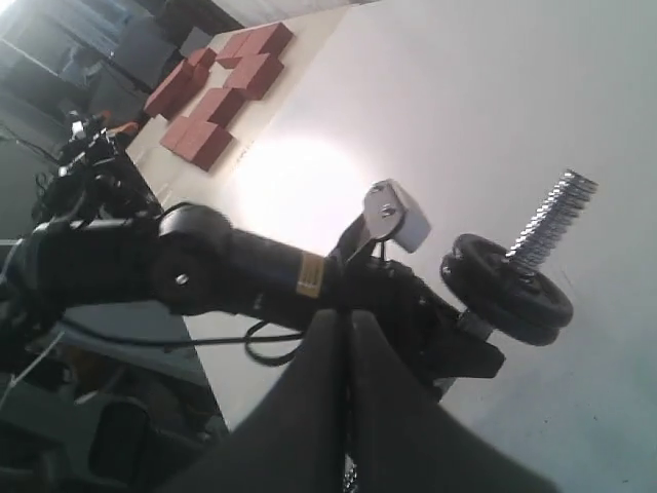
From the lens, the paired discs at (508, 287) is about 11.2 inches away.
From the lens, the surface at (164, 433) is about 23.3 inches away.
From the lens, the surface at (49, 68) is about 162.0 inches away.
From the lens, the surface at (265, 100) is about 52.3 inches away.
